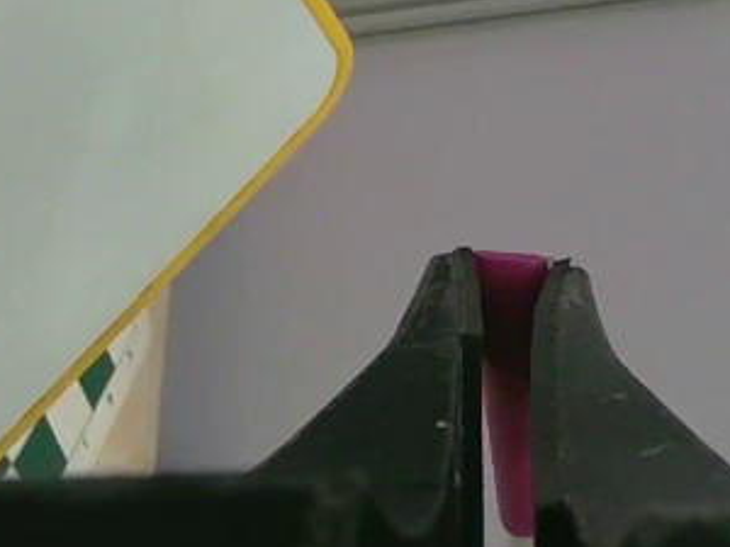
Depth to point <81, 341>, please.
Around 32.7 cm.

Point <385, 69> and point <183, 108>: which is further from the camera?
Point <385, 69>.

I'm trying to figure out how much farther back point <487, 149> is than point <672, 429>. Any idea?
Around 69.8 cm.

